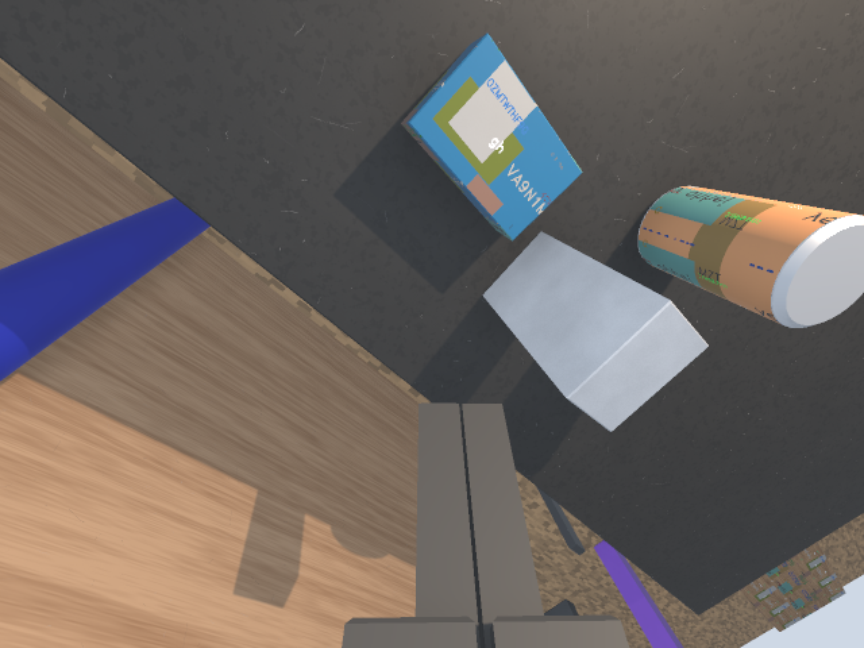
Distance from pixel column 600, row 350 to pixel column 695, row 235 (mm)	135
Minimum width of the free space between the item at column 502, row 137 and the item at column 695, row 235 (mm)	85
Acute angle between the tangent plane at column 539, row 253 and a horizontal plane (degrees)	90
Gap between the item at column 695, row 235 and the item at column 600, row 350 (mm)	55
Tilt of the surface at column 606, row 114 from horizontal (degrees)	0
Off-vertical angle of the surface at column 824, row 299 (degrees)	90
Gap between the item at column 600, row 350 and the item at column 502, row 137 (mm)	28
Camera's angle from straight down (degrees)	29
